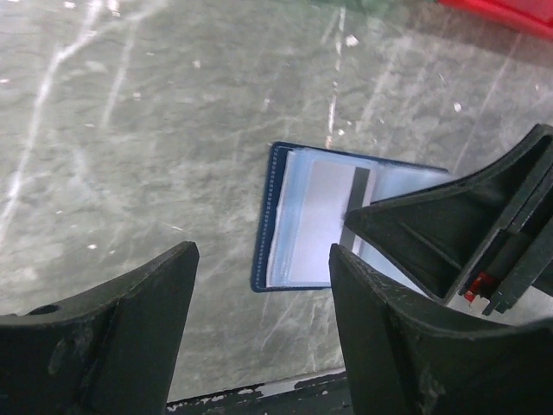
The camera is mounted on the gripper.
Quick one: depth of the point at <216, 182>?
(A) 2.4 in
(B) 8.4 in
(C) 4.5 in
(B) 8.4 in
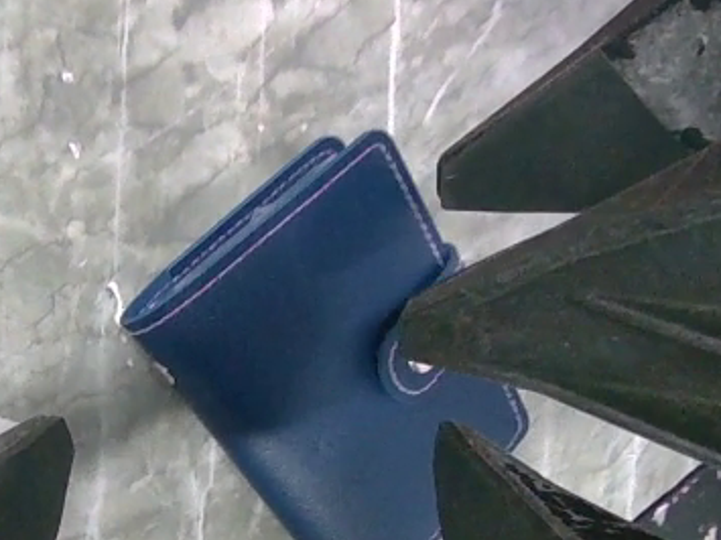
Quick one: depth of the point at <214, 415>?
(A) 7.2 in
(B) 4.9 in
(A) 7.2 in
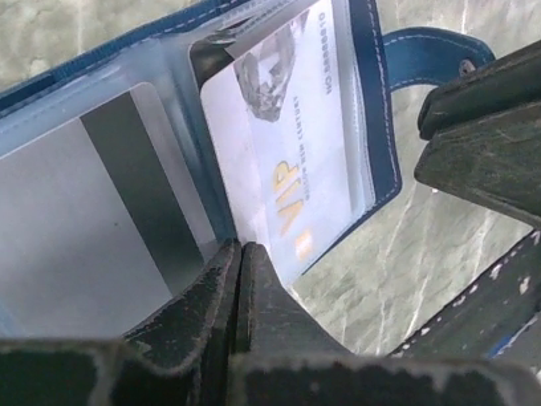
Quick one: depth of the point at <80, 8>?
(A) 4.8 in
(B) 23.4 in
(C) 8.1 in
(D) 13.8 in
(A) 4.8 in
